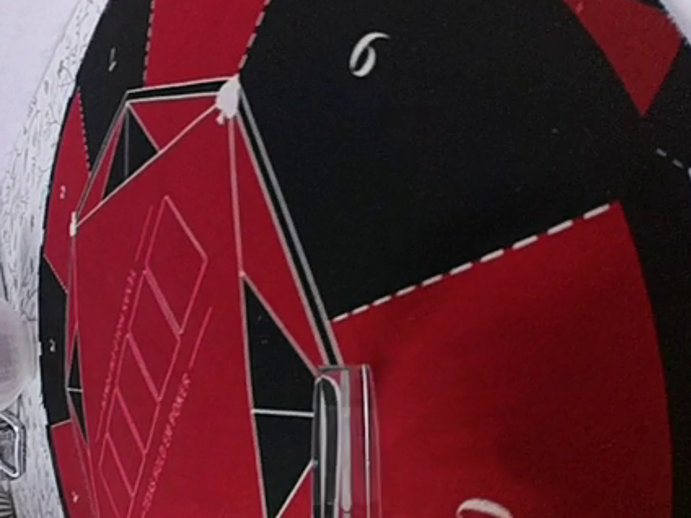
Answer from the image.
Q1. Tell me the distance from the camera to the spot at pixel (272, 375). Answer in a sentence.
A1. Its depth is about 156 mm.

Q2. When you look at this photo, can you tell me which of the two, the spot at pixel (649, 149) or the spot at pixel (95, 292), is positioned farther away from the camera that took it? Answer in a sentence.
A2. The spot at pixel (95, 292) is deeper.

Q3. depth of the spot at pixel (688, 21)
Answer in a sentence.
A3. I'd say 75 mm.

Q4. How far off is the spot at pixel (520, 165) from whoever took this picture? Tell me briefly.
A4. Close to 100 mm.

